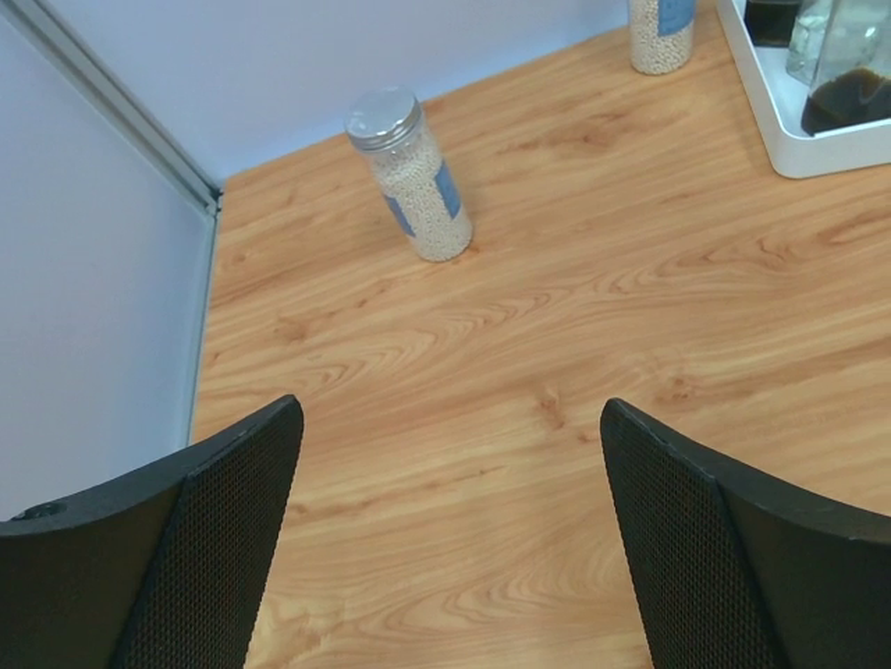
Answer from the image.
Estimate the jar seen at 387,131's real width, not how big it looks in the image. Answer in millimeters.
About 56 millimeters.
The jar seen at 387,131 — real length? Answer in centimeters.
About 15.4 centimeters.
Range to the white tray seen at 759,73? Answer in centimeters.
About 44.5 centimeters.
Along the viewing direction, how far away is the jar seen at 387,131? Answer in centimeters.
About 38.6 centimeters.
